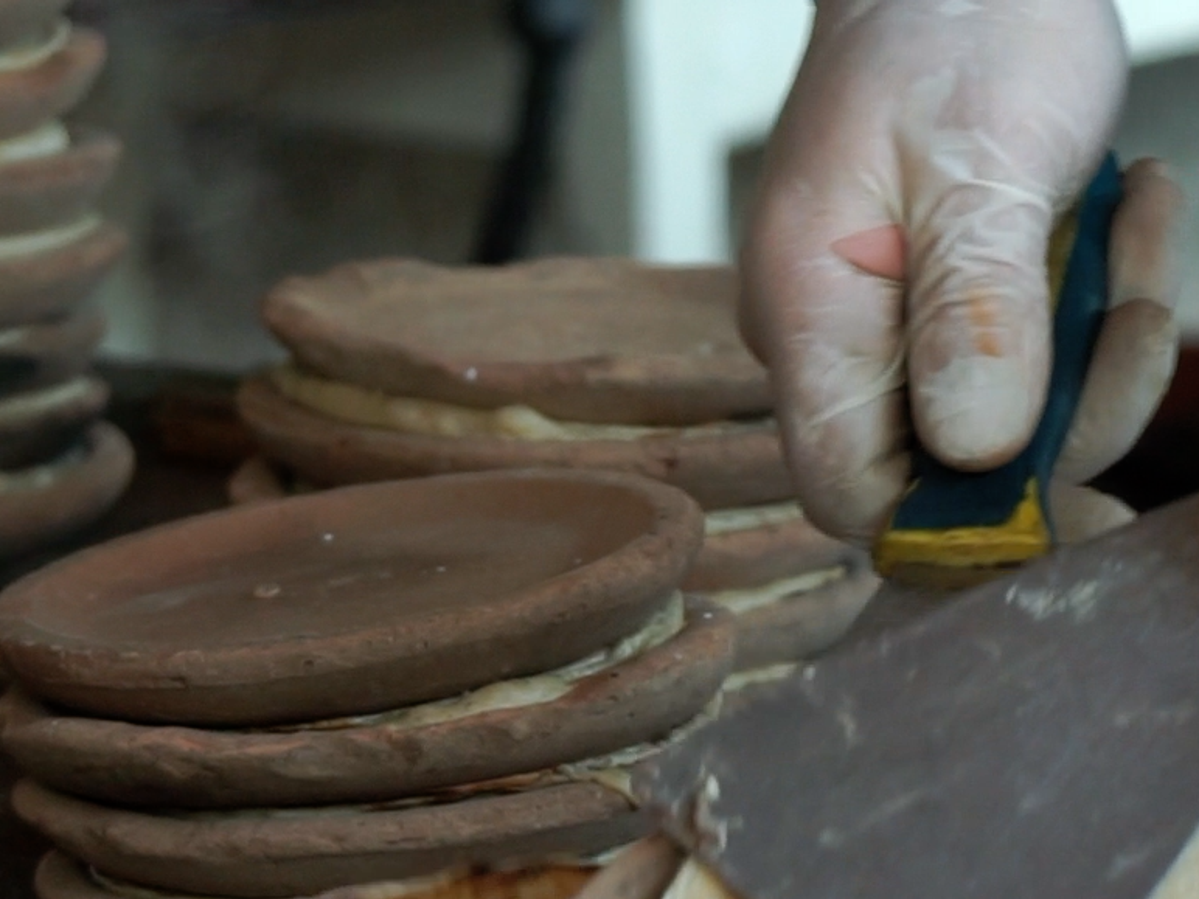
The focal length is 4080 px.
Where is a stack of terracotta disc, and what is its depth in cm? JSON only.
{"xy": [350, 693], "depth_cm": 89.2}
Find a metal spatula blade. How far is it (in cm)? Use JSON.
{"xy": [994, 777], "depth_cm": 76.4}
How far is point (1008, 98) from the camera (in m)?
0.964
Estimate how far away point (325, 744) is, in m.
0.892
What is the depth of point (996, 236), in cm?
92.4
